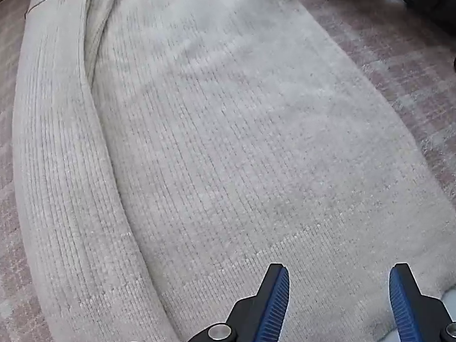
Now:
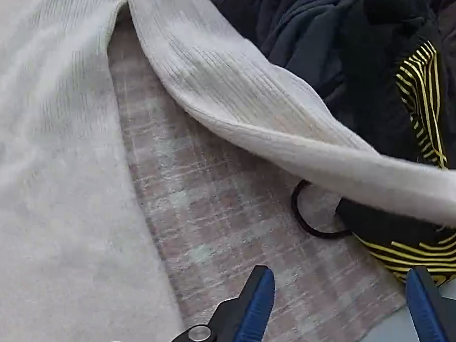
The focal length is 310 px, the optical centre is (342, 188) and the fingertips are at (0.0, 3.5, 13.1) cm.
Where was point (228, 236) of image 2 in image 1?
[421, 89]
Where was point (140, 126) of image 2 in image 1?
[326, 24]
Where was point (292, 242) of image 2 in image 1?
out of view
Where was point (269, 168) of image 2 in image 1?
[432, 48]
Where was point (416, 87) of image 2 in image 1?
out of view
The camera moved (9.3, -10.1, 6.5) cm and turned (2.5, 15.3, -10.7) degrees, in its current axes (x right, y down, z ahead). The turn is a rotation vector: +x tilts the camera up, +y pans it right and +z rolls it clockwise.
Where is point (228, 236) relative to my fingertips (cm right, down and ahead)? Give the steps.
Same point in image 1: (421, 89)
Lens distortion: too large to triangulate
Depth ≈ 20.5 cm
Right of the camera ≈ -8.0 cm
Down from the camera ≈ 3.4 cm
From the fingertips = (right, down, depth) - fingertips = (-8.0, 3.4, 20.5) - (0.0, 3.5, 13.1) = (-8.0, -0.1, 7.4) cm
If I closed now, would that point be between the fingertips? no
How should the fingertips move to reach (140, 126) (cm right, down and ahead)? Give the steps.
Same point in image 1: (326, 24)
Lens distortion: too large to triangulate
Depth ≈ 18.7 cm
Right of the camera ≈ -14.7 cm
Down from the camera ≈ -4.5 cm
From the fingertips = (right, down, depth) - fingertips = (-14.7, -4.5, 18.7) - (0.0, 3.5, 13.1) = (-14.7, -8.0, 5.6) cm
If I closed now, would that point be between the fingertips? no
